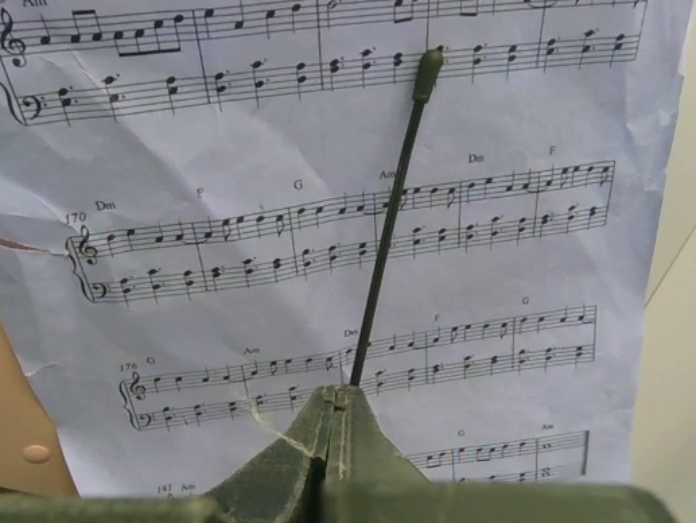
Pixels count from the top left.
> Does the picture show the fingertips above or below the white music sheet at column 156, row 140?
Below.
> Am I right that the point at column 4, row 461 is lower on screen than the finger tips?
Yes.
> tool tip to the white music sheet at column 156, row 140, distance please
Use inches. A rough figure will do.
About 3 inches.
